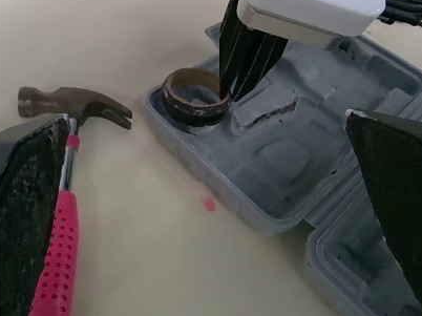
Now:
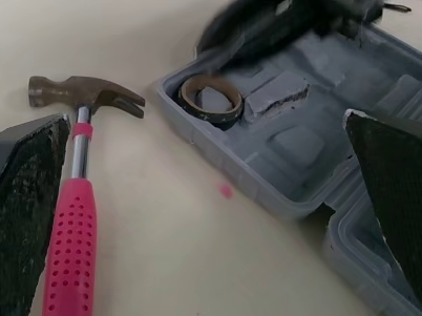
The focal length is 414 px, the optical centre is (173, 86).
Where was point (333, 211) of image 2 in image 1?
[312, 228]
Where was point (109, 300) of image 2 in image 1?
[87, 313]
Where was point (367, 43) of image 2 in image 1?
[359, 55]
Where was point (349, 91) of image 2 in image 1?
[337, 105]
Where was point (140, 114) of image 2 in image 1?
[127, 126]
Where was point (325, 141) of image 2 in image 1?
[311, 155]
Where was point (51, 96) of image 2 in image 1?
[40, 106]
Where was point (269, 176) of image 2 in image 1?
[251, 191]
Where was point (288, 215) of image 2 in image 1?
[268, 231]
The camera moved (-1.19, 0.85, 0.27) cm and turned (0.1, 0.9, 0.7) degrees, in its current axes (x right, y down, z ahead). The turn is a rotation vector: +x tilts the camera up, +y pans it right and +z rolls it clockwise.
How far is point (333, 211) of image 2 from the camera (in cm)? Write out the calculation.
Same point in image 1: (312, 228)
Lens distortion: small
Corrected for the turn = (312, 228) rotated by (-0.1, -0.9, -0.7) degrees = (307, 226)
Disparity in x = 307 - 333 = -26 px
Pixels from centre = 307 - 173 = 134 px
Depth = (focal length * move right - pixels from centre * move ahead) / disparity = (414 * (-1.19) - 134 * 0.27) / (-26) = (-492.66 - 36.18) / (-26) = -528.84 / (-26) = 20.3 cm
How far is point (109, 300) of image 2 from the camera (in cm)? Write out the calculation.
Same point in image 1: (87, 313)
Lens distortion: small
Corrected for the turn = (87, 313) rotated by (-0.1, -0.9, -0.7) degrees = (83, 316)
Disparity in x = 83 - 109 = -26 px
Pixels from centre = 83 - 173 = -90 px
Depth = (focal length * move right - pixels from centre * move ahead) / disparity = (414 * (-1.19) - (-90) * 0.27) / (-26) = (-492.66 - (-24.3)) / (-26) = -468.36 / (-26) = 18.0 cm
